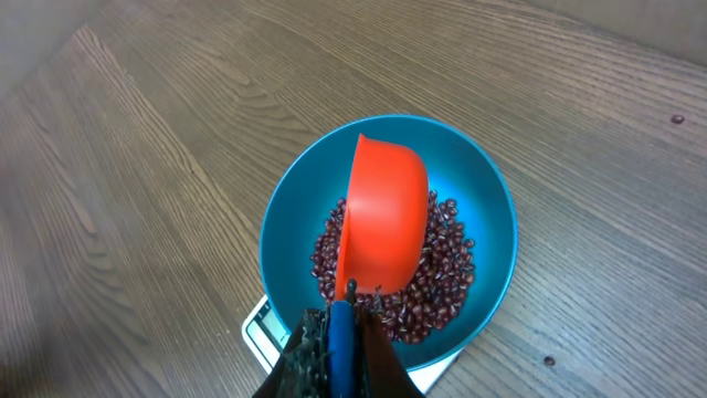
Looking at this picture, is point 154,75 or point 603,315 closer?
point 603,315

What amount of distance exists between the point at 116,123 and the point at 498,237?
56.3 centimetres

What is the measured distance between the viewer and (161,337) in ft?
1.22

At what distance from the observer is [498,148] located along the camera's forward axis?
327mm

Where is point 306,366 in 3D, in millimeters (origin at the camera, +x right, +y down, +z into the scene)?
(-8, 30, 63)

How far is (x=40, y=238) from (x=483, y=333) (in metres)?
0.59

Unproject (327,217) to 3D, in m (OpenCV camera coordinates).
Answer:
(-0.020, 0.017, 0.305)

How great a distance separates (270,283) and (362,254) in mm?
139

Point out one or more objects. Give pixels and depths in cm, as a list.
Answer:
- round orange plastic scoop [386,216]: 12.0 cm

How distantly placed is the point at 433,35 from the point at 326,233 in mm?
260

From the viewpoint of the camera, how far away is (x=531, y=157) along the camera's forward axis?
31.4cm

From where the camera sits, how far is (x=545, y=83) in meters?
0.34

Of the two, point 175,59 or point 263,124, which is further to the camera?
point 175,59

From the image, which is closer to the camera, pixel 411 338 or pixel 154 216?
pixel 411 338

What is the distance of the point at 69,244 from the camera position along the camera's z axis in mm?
474

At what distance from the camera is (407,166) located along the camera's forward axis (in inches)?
5.11

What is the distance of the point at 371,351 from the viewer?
0.07m

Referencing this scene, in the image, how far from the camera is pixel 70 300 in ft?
1.44
